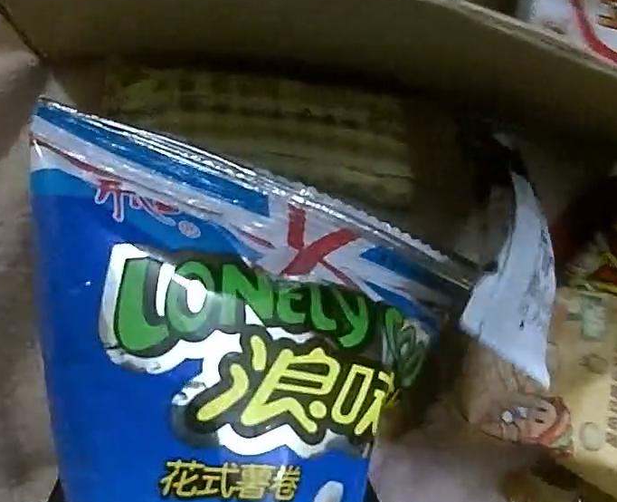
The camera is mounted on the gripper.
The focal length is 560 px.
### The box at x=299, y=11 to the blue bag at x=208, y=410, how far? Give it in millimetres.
~63 millimetres

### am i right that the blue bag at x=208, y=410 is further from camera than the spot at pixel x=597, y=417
Nope.

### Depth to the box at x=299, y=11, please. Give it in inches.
3.3 inches, roughly.

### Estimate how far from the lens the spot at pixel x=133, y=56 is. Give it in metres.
Looks like 0.126 metres.

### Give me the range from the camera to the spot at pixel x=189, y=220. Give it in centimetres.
Depth: 8.5 centimetres.

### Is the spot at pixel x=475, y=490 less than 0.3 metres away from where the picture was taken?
Yep.

